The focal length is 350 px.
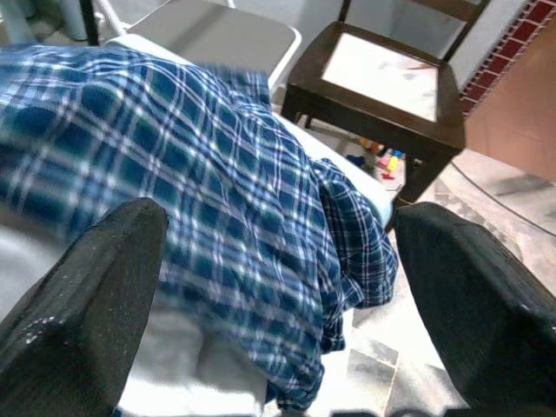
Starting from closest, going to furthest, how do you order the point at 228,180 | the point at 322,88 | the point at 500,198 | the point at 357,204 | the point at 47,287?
the point at 47,287, the point at 228,180, the point at 357,204, the point at 322,88, the point at 500,198

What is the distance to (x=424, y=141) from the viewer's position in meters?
0.765

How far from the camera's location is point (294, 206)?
9.42 inches

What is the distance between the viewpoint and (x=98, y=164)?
15.8cm

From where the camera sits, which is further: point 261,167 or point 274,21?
point 274,21

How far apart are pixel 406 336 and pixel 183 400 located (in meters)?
0.893

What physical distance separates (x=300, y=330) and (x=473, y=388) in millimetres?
160

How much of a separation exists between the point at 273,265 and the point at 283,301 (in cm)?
2.2

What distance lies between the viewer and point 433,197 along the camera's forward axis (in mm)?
1293

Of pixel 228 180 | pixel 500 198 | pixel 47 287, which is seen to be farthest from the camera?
pixel 500 198

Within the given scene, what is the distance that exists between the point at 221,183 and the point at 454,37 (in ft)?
3.674

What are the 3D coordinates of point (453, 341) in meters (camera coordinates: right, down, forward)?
(0.038, 0.030, 0.076)

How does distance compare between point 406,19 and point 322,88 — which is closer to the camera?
point 322,88

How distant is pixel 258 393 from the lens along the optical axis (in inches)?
8.86

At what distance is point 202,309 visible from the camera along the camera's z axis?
19.0 cm

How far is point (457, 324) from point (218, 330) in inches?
5.81

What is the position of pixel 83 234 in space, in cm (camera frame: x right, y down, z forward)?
(-4.0, 0.6, 7.3)

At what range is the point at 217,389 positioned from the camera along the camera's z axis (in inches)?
8.12

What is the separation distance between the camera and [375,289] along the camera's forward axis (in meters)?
0.319

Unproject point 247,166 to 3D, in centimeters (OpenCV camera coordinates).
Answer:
(-1.9, -2.4, 22.3)

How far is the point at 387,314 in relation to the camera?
0.981m

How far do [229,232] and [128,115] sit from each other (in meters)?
0.082

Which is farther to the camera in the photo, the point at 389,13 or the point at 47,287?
the point at 389,13
